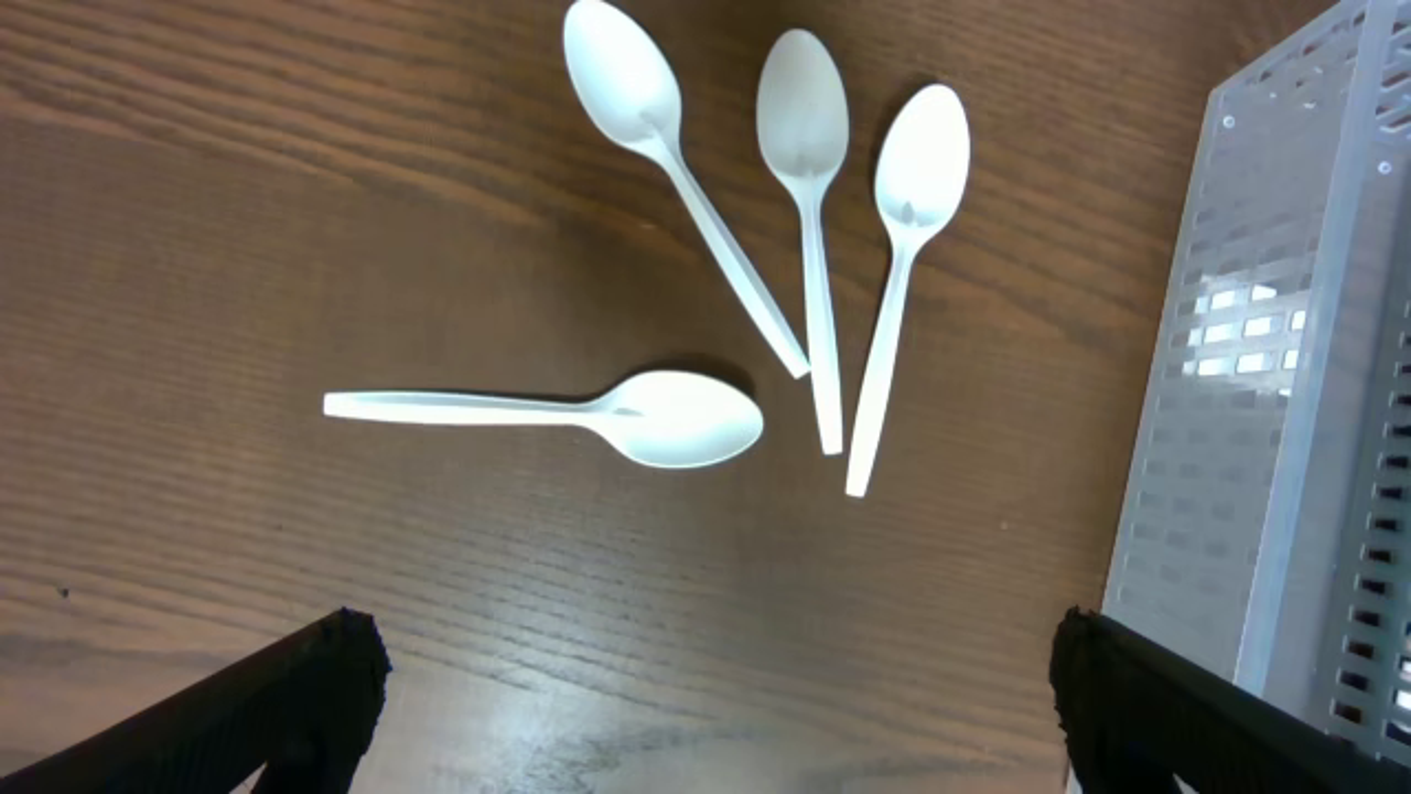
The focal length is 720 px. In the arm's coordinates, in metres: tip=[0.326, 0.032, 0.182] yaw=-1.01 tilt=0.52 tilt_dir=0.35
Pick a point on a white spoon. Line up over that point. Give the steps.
White spoon: pixel (673, 417)
Spot straight below the gripper: (651, 505)
Error right in the image ~ 0.007 m
Error up in the image ~ 0.034 m
Image right, in the arm's axes = (cos(yaw), sin(yaw)) = (cos(-1.01), sin(-1.01)) = (0.532, -0.847)
Image up, in the arm's axes = (-sin(yaw), cos(yaw)) = (0.847, 0.532)
Move = error right * image right + error up * image up = 0.007 * (0.532, -0.847) + 0.034 * (0.847, 0.532) = (0.033, 0.012) m
Target = tip + move = (0.326, 0.032) + (0.033, 0.012) = (0.359, 0.044) m
Length of the move = sqrt(0.033**2 + 0.012**2) = 0.035 m
Lined up before moving (within 0.02 m)? 0.035 >= 0.02, so no
